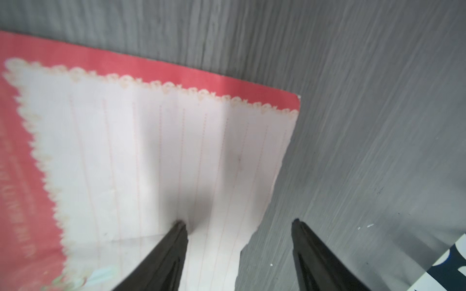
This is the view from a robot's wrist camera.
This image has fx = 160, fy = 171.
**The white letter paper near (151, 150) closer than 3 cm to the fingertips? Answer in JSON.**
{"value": false}

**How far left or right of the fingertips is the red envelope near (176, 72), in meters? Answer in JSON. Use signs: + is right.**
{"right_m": -0.022}

